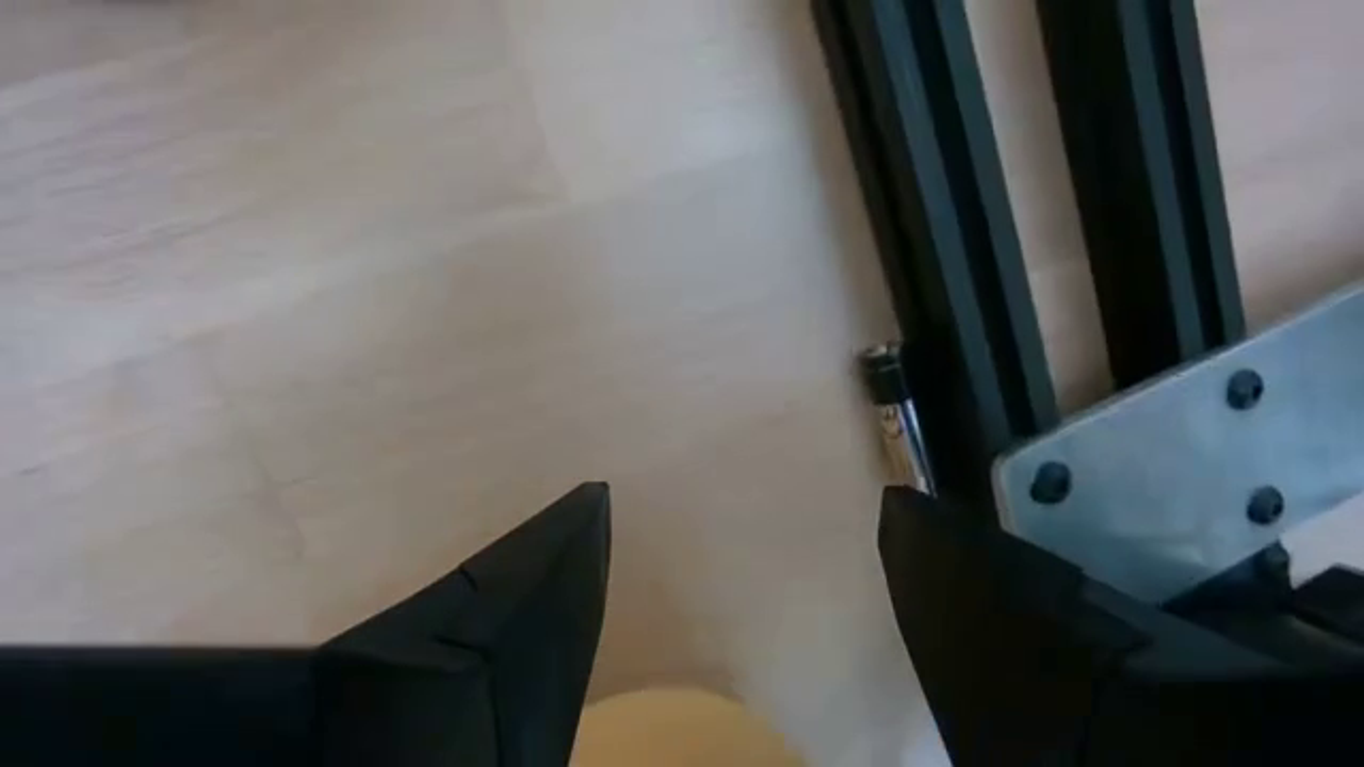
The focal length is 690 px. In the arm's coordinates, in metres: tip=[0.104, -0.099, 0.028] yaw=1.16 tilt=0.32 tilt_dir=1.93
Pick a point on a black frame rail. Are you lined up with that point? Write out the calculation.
Black frame rail: at (898, 41)
Where the gripper would land: (688, 445)
Offset right in the image ≈ 0.040 m
Offset up in the image ≈ 0.083 m
Image right, in the arm's axes = (cos(yaw), sin(yaw)) = (cos(1.16), sin(1.16)) = (0.399, 0.917)
Image up, in the arm's axes = (-sin(yaw), cos(yaw)) = (-0.917, 0.399)
Move = offset right × image right + offset up × image up = 0.040 × (0.399, 0.917) + 0.083 × (-0.917, 0.399) = (-0.060, 0.070) m
New position = tip + move = (0.104, -0.099) + (-0.060, 0.070) = (0.044, -0.029) m
Distance to move = √((-0.060)² + 0.070²) = 0.092 m
Lined up (within 0.02 m)? 0.092 ≥ 0.02, so no
